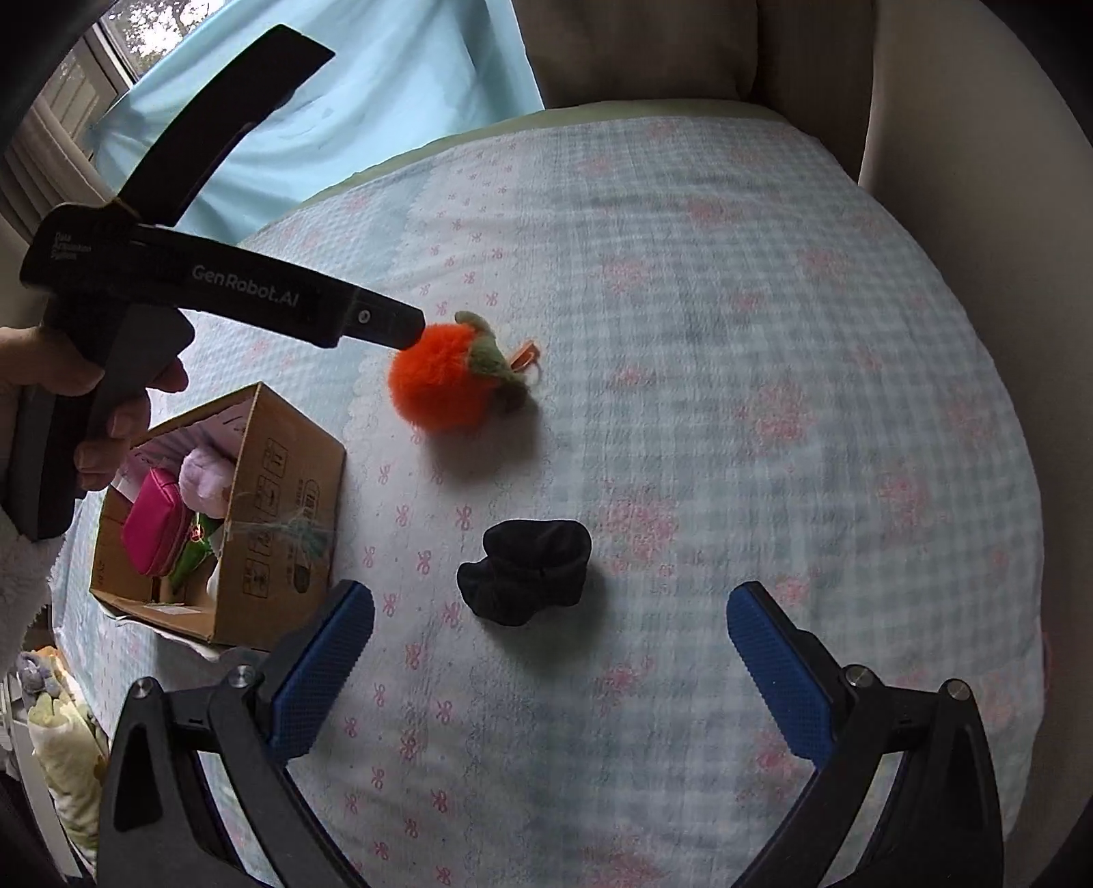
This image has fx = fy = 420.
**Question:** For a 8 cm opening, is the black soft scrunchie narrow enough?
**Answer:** yes

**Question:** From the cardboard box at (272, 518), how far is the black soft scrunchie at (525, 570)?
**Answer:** 16.7 cm

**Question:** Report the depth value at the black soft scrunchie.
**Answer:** 19.8 cm

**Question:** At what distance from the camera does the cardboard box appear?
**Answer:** 22.3 cm

